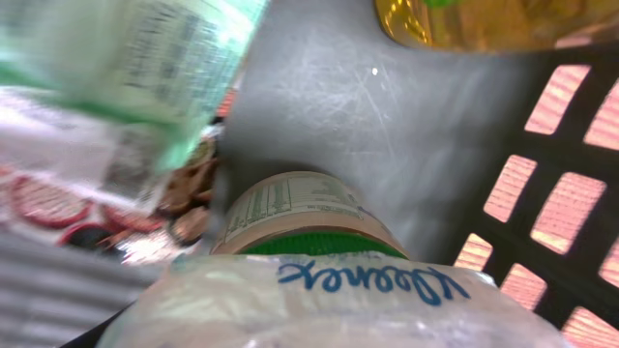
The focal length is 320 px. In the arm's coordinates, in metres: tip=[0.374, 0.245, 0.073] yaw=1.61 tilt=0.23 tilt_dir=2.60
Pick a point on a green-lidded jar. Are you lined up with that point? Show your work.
Green-lidded jar: at (289, 209)
Where the gripper would land: (295, 221)
Error right in the image ≈ -0.004 m
Error up in the image ≈ 0.024 m
Image right, in the arm's axes = (cos(yaw), sin(yaw)) = (cos(1.61), sin(1.61)) = (-0.039, 0.999)
Image up, in the arm's axes = (-sin(yaw), cos(yaw)) = (-0.999, -0.039)
Move = error right × image right + error up × image up = -0.004 × (-0.039, 0.999) + 0.024 × (-0.999, -0.039) = (-0.024, -0.005) m
Target = tip + move = (0.374, 0.245) + (-0.024, -0.005) = (0.350, 0.240) m
Length of the move = √((-0.024)² + (-0.005)²) = 0.025 m
Lined up (within 0.02 m)? 0.025 ≥ 0.02, so no
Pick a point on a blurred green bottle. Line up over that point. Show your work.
Blurred green bottle: at (145, 67)
Where the gripper would land: (295, 221)
Error right in the image ≈ -0.037 m
Error up in the image ≈ 0.062 m
Image right, in the arm's axes = (cos(yaw), sin(yaw)) = (cos(1.61), sin(1.61)) = (-0.039, 0.999)
Image up, in the arm's axes = (-sin(yaw), cos(yaw)) = (-0.999, -0.039)
Move = error right × image right + error up × image up = -0.037 × (-0.039, 0.999) + 0.062 × (-0.999, -0.039) = (-0.060, -0.039) m
Target = tip + move = (0.374, 0.245) + (-0.060, -0.039) = (0.314, 0.206) m
Length of the move = √((-0.060)² + (-0.039)²) = 0.072 m
Already lined up (within 0.02 m)? 0.072 ≥ 0.02, so no
